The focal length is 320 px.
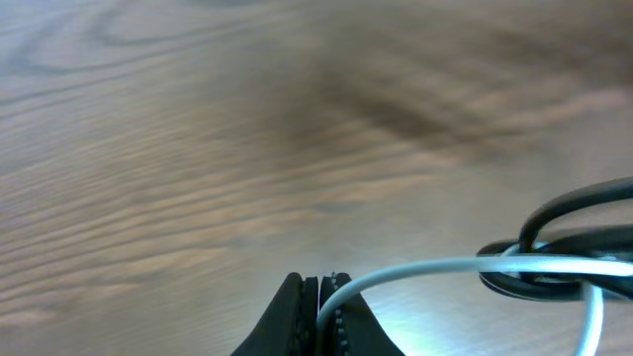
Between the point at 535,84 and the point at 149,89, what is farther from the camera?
the point at 149,89

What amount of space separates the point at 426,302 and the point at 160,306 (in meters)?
0.22

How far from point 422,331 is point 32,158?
0.39m

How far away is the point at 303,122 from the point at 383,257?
0.14 metres

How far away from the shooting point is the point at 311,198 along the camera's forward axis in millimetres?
275

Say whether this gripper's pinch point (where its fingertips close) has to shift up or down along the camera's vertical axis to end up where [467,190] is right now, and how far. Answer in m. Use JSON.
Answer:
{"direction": "up", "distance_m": 0.024}

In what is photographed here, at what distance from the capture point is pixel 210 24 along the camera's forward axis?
0.31 meters

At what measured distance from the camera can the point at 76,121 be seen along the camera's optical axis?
305mm

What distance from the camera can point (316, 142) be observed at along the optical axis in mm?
283

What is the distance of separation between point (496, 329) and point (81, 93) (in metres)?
0.42

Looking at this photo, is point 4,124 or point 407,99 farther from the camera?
point 4,124

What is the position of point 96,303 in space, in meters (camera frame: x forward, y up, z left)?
(0.275, -0.108, 0.193)

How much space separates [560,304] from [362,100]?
0.23 m

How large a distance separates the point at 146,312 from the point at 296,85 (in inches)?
9.30

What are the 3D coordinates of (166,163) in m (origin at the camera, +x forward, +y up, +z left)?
(0.291, 0.013, 0.139)

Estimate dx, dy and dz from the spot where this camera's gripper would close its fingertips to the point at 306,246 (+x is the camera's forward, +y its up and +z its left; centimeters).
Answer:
(17.4, -2.3, 1.0)

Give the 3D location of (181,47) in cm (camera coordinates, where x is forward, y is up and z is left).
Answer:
(30.9, 12.6, 13.3)

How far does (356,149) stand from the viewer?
27.9 centimetres

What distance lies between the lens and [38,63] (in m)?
0.32

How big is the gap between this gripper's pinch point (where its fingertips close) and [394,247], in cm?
18.1

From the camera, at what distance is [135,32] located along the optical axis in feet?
1.04

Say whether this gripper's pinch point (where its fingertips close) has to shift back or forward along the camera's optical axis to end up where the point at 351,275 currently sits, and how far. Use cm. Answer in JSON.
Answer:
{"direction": "forward", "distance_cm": 16.7}

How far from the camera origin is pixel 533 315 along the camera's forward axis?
0.25 m

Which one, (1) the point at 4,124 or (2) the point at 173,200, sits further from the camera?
(1) the point at 4,124

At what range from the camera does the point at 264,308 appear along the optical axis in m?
0.26
